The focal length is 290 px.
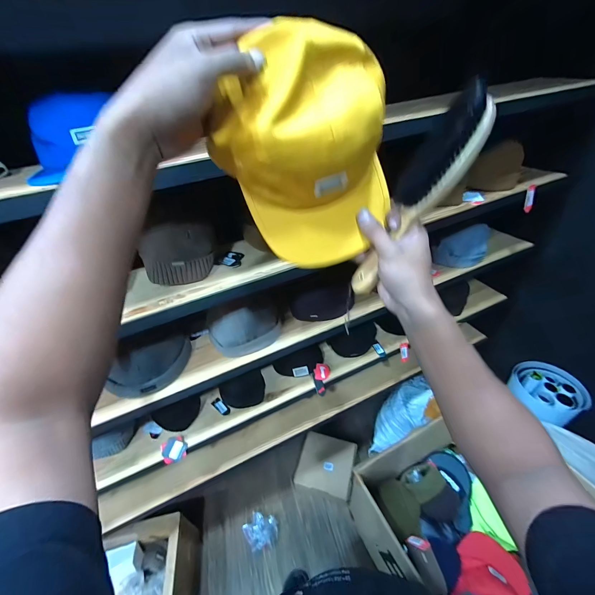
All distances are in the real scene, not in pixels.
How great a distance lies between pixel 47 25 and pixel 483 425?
0.952 metres

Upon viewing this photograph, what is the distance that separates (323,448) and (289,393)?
2.646ft

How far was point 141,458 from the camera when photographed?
0.775 metres

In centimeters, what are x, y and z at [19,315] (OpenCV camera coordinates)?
(-19.1, 1.3, 19.8)

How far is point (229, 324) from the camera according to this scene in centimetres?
69.1

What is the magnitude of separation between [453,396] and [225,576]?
1.424m

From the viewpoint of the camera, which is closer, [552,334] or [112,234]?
[112,234]

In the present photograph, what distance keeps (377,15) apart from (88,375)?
1144 mm

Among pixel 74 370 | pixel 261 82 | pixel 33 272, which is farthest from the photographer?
pixel 261 82

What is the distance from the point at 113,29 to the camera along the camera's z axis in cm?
59.0

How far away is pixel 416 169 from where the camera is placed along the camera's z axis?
1.069 ft

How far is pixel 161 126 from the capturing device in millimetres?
230

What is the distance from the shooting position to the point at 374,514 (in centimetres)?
70.8

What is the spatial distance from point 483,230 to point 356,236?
712mm

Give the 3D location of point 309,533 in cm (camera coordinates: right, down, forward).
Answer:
(5.5, 105.6, 128.2)

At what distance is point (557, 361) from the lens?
1101mm

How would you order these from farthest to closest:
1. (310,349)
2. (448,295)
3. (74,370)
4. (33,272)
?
(448,295)
(310,349)
(74,370)
(33,272)

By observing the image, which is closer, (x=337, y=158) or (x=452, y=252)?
(x=337, y=158)

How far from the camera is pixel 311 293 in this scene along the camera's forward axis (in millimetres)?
783

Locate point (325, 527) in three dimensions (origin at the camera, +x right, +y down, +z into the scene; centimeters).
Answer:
(12.8, 104.2, 130.2)

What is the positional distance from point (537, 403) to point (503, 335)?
31.6 centimetres

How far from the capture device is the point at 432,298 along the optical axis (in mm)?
320

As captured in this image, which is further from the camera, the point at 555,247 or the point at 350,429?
the point at 350,429
